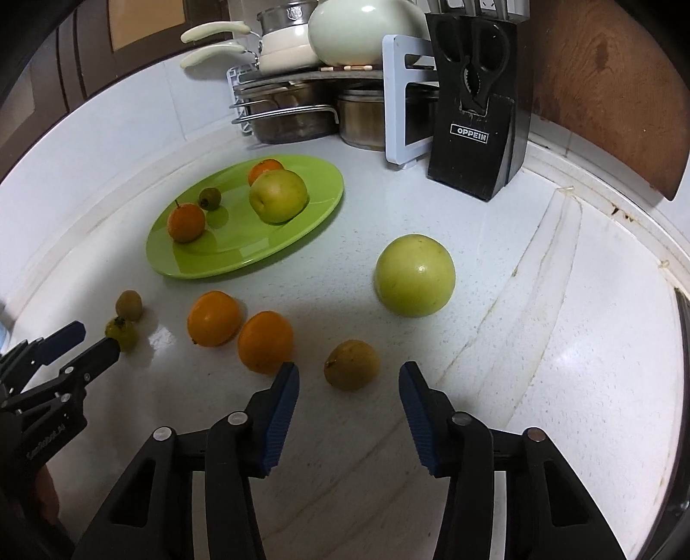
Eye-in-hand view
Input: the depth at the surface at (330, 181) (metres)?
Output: ~0.250 m.
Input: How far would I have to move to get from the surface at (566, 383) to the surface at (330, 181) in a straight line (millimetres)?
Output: ~268 mm.
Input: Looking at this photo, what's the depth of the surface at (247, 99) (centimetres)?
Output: ~34.3 cm.
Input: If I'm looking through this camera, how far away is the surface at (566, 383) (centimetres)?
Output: ~12.3 cm.
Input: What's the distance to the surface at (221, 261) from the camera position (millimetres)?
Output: ~189 mm.
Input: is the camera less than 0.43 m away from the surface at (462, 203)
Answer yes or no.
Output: Yes.
